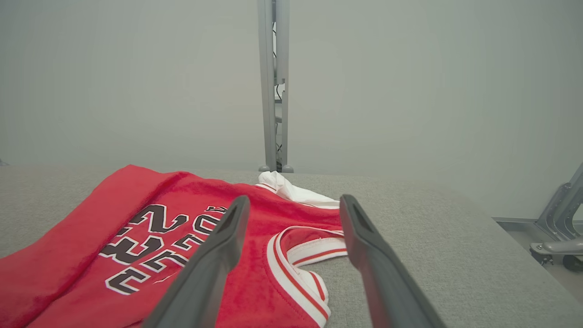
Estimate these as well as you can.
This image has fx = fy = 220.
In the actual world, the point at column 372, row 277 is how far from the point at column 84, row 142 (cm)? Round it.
Approximately 95 cm.

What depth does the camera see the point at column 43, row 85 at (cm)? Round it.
Approximately 62 cm.

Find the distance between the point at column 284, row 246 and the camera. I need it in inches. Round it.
Approximately 8 in.

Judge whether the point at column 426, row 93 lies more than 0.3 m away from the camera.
Yes.

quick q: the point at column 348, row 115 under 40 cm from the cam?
No.

